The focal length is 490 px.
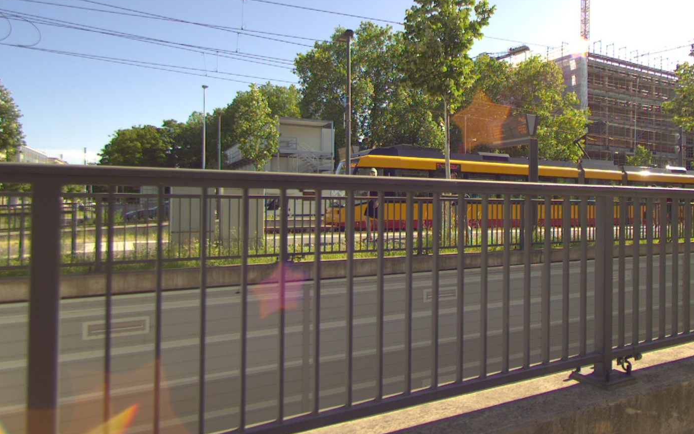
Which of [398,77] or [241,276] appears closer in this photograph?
[241,276]

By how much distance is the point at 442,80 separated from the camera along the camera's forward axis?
9.69 metres

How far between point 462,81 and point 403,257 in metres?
4.51

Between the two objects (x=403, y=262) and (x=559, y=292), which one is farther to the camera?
(x=559, y=292)

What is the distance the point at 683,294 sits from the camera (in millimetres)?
11964

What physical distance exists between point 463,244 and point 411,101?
46805 mm

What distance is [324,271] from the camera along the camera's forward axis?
800cm

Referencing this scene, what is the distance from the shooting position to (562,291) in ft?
33.0

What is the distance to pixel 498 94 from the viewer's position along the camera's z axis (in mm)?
53174

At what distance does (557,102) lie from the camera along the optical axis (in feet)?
176

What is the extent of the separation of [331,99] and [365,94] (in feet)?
14.9

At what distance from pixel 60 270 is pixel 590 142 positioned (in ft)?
222

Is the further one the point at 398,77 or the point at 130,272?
the point at 398,77

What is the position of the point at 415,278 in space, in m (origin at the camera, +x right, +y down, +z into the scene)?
(1.21, 1.04, 8.59)

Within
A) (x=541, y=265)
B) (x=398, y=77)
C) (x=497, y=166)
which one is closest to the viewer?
(x=541, y=265)

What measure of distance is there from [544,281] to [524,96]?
45022 millimetres

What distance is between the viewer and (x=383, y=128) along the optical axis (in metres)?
58.0

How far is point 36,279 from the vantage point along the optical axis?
6.48 m

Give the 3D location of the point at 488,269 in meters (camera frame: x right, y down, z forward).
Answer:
(2.69, 0.96, 9.23)

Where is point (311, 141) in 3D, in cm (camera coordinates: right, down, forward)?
(-325, -684, 4668)

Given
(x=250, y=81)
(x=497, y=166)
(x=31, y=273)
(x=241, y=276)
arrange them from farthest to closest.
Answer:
1. (x=250, y=81)
2. (x=497, y=166)
3. (x=241, y=276)
4. (x=31, y=273)

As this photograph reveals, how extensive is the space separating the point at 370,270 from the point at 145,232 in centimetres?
1241

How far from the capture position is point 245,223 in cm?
1003
